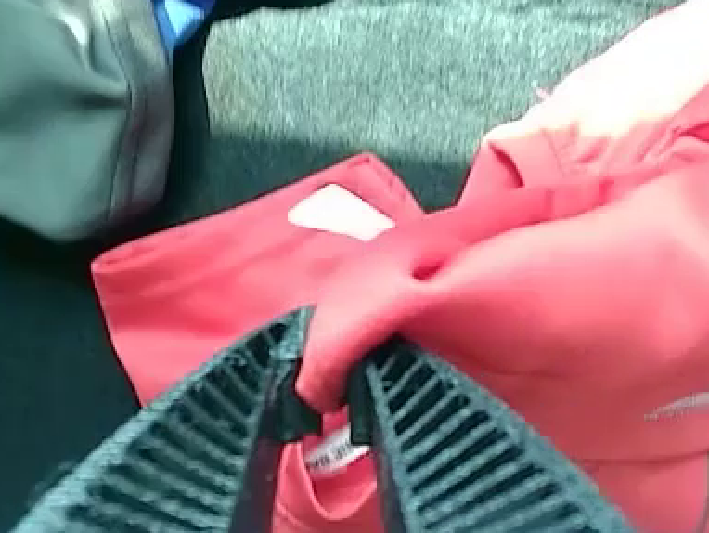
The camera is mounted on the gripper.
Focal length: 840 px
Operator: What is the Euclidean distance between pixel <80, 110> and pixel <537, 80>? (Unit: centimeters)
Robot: Around 14.2 cm.
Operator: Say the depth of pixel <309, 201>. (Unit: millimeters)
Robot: Close to 264 mm.
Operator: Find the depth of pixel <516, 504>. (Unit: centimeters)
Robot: It's about 9.3 cm away.
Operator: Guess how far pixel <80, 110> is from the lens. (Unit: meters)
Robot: Depth: 0.258 m.
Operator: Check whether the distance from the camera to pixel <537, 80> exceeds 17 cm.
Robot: Yes.
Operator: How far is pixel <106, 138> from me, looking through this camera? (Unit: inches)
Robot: 10.2 in from the camera.
